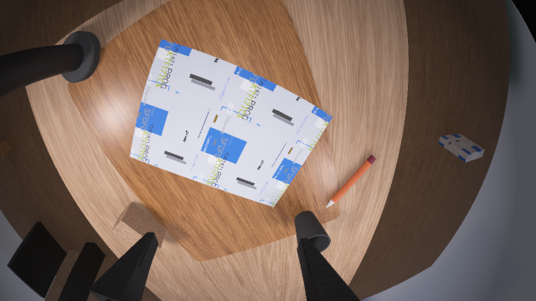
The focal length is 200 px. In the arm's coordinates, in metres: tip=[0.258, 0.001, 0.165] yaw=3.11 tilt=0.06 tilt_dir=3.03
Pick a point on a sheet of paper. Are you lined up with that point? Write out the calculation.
Sheet of paper: pixel (223, 124)
Spot straight below the gripper: (229, 131)
Offset right in the picture ≈ -0.010 m
Offset up in the picture ≈ 0.012 m
Picture right, in the arm's axes = (cos(yaw), sin(yaw)) = (cos(3.11), sin(3.11)) = (-1.000, 0.032)
Picture up, in the arm's axes = (-sin(yaw), cos(yaw)) = (-0.032, -1.000)
Move = offset right × picture right + offset up × picture up = -0.010 × (-1.000, 0.032) + 0.012 × (-0.032, -1.000) = (0.010, -0.012) m
New position = tip + move = (0.258, 0.001) + (0.010, -0.012) = (0.268, -0.011) m
Length of the move = √(0.010² + (-0.012)²) = 0.016 m
Lined up (within 0.02 m)? 0.016 < 0.02, so yes
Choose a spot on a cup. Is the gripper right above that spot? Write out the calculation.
Cup: pixel (311, 229)
Spot straight below the gripper: (229, 131)
Offset right in the picture ≈ 0.154 m
Offset up in the picture ≈ -0.167 m
Picture right, in the arm's axes = (cos(yaw), sin(yaw)) = (cos(3.11), sin(3.11)) = (-1.000, 0.032)
Picture up, in the arm's axes = (-sin(yaw), cos(yaw)) = (-0.032, -1.000)
Move = offset right × picture right + offset up × picture up = 0.154 × (-1.000, 0.032) + (-0.167) × (-0.032, -1.000) = (-0.149, 0.172) m
New position = tip + move = (0.258, 0.001) + (-0.149, 0.172) = (0.109, 0.173) m
Length of the move = √((-0.149)² + 0.172²) = 0.228 m
Lined up (within 0.02 m)? 0.228 ≥ 0.02, so no
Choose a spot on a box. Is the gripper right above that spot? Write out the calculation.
Box: pixel (137, 226)
Spot straight below the gripper: (229, 131)
Offset right in the picture ≈ -0.190 m
Offset up in the picture ≈ -0.173 m
Picture right, in the arm's axes = (cos(yaw), sin(yaw)) = (cos(3.11), sin(3.11)) = (-1.000, 0.032)
Picture up, in the arm's axes = (-sin(yaw), cos(yaw)) = (-0.032, -1.000)
Move = offset right × picture right + offset up × picture up = -0.190 × (-1.000, 0.032) + (-0.173) × (-0.032, -1.000) = (0.196, 0.167) m
New position = tip + move = (0.258, 0.001) + (0.196, 0.167) = (0.454, 0.168) m
Length of the move = √(0.196² + 0.167²) = 0.257 m
Lined up (within 0.02 m)? 0.257 ≥ 0.02, so no
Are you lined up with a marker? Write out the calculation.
Marker: pixel (352, 181)
Spot straight below the gripper: (229, 131)
Offset right in the picture ≈ 0.243 m
Offset up in the picture ≈ -0.089 m
Picture right, in the arm's axes = (cos(yaw), sin(yaw)) = (cos(3.11), sin(3.11)) = (-1.000, 0.032)
Picture up, in the arm's axes = (-sin(yaw), cos(yaw)) = (-0.032, -1.000)
Move = offset right × picture right + offset up × picture up = 0.243 × (-1.000, 0.032) + (-0.089) × (-0.032, -1.000) = (-0.240, 0.097) m
New position = tip + move = (0.258, 0.001) + (-0.240, 0.097) = (0.018, 0.098) m
Length of the move = √((-0.240)² + 0.097²) = 0.259 m
Lined up (within 0.02 m)? 0.259 ≥ 0.02, so no
